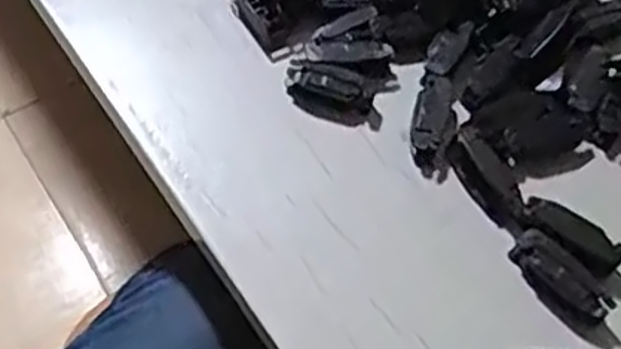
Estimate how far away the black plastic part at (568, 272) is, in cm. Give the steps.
Edges: (515, 241), (605, 317)
True size ≈ 5.6 cm
Size in the image = √((605 − 515)² + (317 − 241)²) = 118 px
Focal length ≈ 840 px
Depth = focal length × true size / size in the image = 840 × 5.6 / 118 = 39.9 cm
